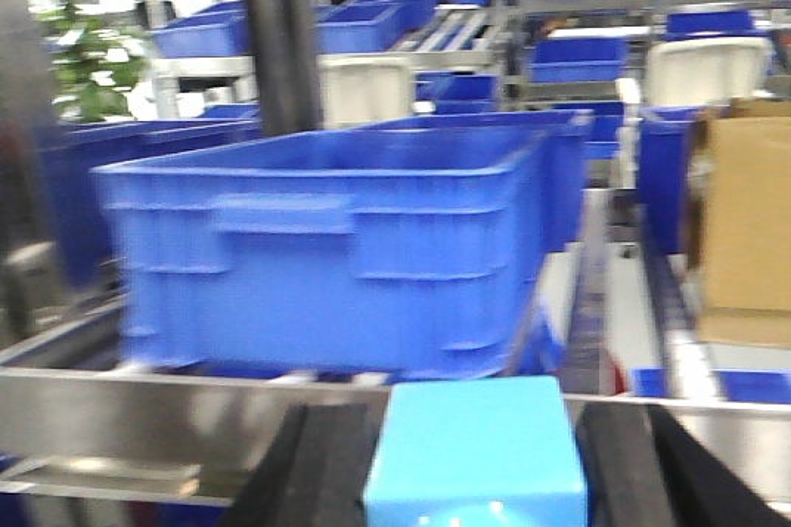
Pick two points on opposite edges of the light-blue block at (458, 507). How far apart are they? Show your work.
Real size ≈ 2.7 cm
Opposite edges: (366, 507), (586, 507)
Size in pixels = 586 - 366 = 220 px
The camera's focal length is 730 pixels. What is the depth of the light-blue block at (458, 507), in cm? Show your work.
Depth = focal length * real size / size in pixels = 730 * 2.7 / 220 = 9.0 cm
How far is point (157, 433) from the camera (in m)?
0.541
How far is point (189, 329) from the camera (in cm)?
58.6
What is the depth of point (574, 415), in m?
0.486
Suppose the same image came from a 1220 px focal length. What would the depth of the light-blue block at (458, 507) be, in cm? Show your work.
Depth = focal length * real size / size in pixels = 1220 * 2.7 / 220 = 15.0 cm
